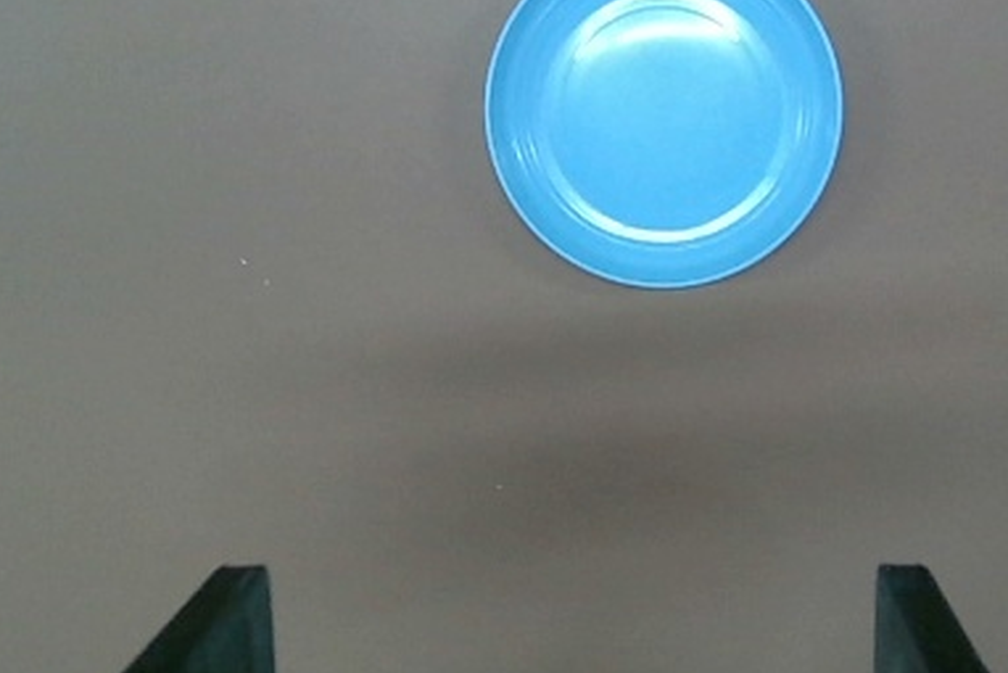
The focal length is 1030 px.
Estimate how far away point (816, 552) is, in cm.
61.8
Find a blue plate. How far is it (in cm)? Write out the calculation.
Location: (666, 96)
Edge pixels: (486, 108), (840, 108)
Apparent size = 840 - 486 = 354 px
Actual size ≈ 19.6 cm
Depth = focal length × actual size / apparent size = 1030 × 19.6 / 354 = 57.0 cm
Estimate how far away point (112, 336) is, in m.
0.606
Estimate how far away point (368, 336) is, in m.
0.605
